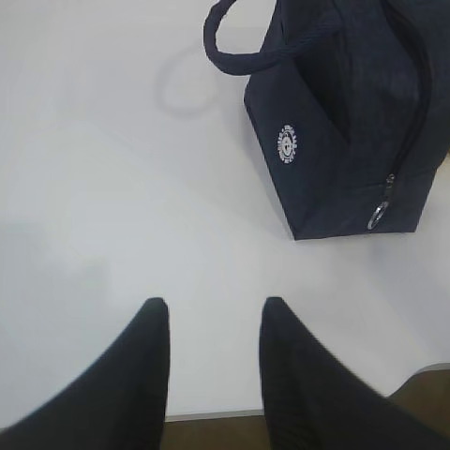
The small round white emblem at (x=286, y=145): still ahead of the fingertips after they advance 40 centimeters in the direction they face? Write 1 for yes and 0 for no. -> 0
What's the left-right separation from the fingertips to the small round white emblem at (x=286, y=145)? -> Right: 0.066 meters.
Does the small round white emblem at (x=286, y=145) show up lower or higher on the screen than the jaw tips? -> Higher.
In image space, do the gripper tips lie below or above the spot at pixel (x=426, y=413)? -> Above.
